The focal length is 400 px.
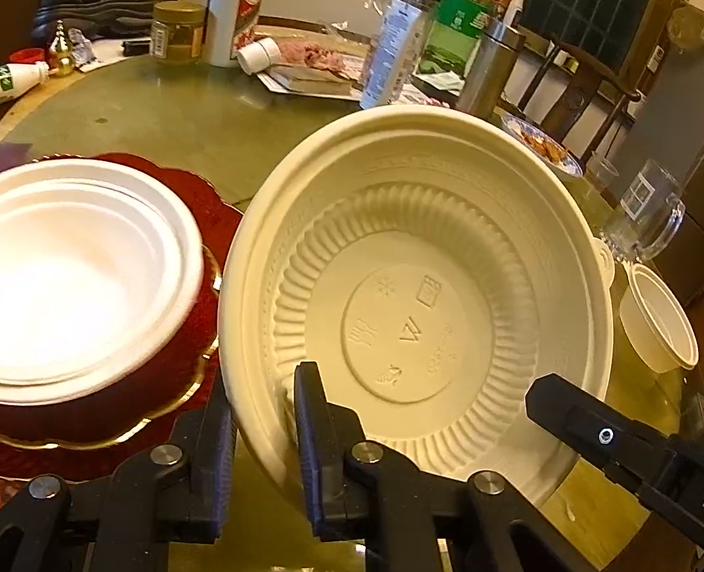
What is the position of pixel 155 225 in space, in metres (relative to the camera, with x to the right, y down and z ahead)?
(-0.098, -0.031, 0.184)

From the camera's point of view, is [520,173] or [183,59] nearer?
[520,173]

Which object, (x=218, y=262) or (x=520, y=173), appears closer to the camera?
(x=520, y=173)

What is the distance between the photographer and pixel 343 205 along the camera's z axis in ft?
0.47

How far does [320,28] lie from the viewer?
88.2 centimetres

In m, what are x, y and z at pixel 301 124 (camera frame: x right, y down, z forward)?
(-0.056, -0.197, 0.462)

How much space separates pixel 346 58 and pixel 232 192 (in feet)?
1.53

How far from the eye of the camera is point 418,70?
2.502 feet

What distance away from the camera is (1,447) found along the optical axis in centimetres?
10.6

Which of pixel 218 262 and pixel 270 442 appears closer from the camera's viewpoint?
pixel 270 442

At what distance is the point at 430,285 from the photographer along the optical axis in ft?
0.54

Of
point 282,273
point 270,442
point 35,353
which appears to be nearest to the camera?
point 270,442

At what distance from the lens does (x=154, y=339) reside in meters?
0.14

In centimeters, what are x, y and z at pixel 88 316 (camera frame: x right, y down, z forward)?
(-14.1, 1.8, 18.4)

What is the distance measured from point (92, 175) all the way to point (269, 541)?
0.751 ft

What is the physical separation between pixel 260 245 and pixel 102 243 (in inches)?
5.47

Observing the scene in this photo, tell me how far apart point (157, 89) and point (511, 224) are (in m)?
0.45

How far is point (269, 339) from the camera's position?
12.3 cm

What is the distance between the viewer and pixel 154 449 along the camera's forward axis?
2.95 inches

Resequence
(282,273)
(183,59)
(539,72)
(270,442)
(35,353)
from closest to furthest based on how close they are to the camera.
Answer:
1. (270,442)
2. (282,273)
3. (35,353)
4. (183,59)
5. (539,72)

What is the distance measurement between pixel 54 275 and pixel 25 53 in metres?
0.45

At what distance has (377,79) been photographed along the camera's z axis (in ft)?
1.57

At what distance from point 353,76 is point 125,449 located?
2.043ft
